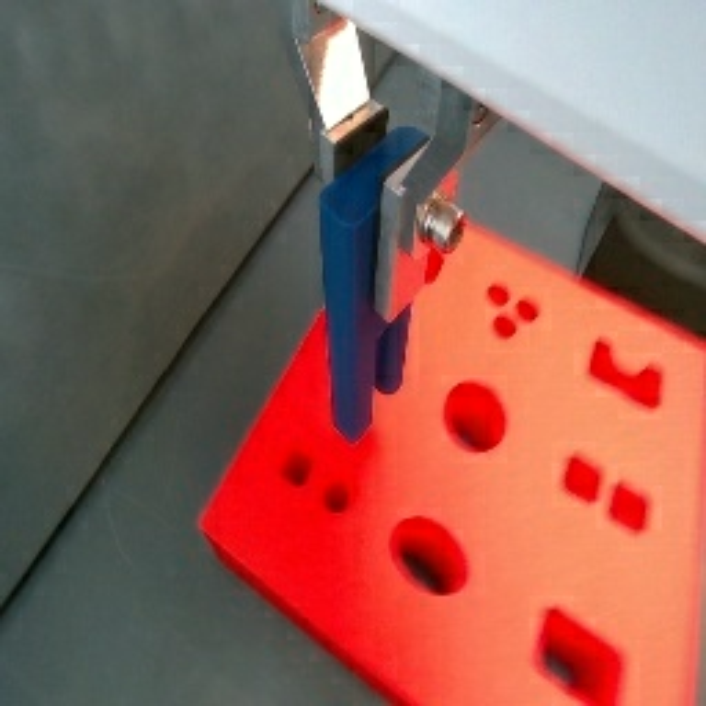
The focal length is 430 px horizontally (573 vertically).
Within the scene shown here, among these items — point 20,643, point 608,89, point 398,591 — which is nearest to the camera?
point 608,89

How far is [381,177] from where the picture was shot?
125 millimetres

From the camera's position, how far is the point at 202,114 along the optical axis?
1.099 feet

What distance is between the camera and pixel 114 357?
0.936 ft

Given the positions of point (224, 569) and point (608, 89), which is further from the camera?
point (224, 569)

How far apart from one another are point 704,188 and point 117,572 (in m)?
0.295

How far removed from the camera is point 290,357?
325 millimetres

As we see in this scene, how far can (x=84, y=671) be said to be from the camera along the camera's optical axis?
9.23 inches

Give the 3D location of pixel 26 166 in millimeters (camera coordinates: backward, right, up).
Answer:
(-257, -191, 85)

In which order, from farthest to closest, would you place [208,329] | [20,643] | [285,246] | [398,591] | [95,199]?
[285,246] → [208,329] → [95,199] → [20,643] → [398,591]

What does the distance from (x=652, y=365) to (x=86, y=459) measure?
35.9cm

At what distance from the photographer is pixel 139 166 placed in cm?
30.1

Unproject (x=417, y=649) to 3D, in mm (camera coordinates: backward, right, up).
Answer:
(-198, 34, -102)

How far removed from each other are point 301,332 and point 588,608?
224 mm

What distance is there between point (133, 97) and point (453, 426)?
0.278m

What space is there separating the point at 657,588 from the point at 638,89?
221mm

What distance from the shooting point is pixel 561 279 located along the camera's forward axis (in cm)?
29.7

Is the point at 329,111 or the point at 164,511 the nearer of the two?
the point at 329,111

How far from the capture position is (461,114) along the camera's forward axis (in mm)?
98

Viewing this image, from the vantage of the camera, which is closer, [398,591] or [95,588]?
[398,591]

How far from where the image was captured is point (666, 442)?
0.805 feet

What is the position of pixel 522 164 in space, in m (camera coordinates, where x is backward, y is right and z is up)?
(-0.428, 0.177, 0.144)

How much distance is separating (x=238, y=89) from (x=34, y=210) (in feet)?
0.567
